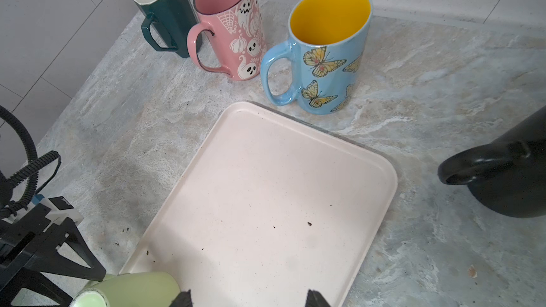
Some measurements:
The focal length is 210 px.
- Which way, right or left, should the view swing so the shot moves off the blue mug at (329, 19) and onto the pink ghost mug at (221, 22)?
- Left
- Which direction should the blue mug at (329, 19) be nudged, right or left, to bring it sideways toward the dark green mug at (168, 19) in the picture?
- Left
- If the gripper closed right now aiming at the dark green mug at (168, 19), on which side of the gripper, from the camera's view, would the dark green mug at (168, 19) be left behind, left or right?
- Left
